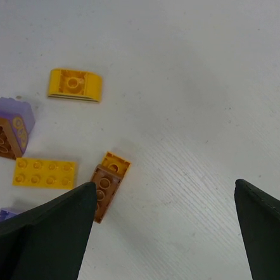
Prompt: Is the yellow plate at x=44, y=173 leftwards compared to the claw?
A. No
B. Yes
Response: B

